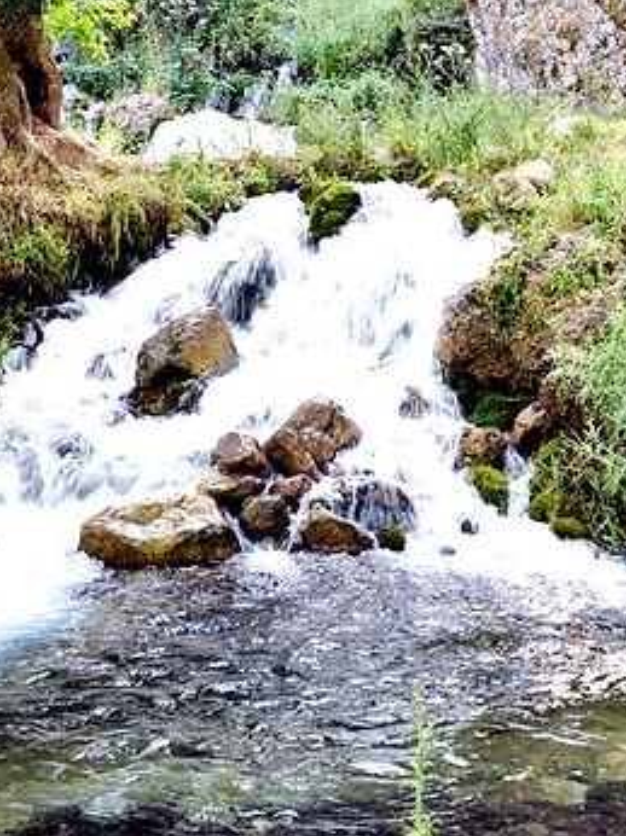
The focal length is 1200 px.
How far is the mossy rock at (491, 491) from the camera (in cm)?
741.0
